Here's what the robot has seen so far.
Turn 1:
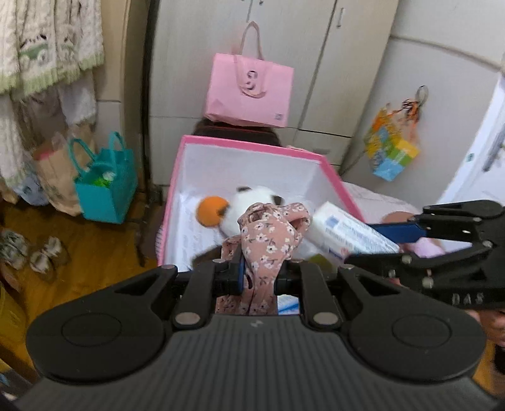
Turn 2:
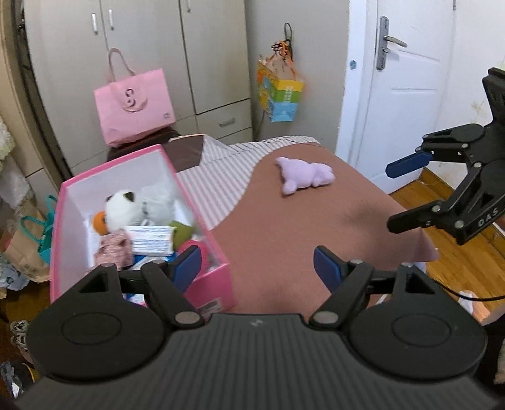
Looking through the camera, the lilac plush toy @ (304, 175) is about 43 cm away.
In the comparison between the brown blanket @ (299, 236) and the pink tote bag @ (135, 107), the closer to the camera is the brown blanket.
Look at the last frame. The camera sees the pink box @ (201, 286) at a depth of 21 cm.
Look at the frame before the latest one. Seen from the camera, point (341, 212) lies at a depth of 18 cm.
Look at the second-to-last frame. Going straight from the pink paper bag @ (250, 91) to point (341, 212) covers 76 cm.
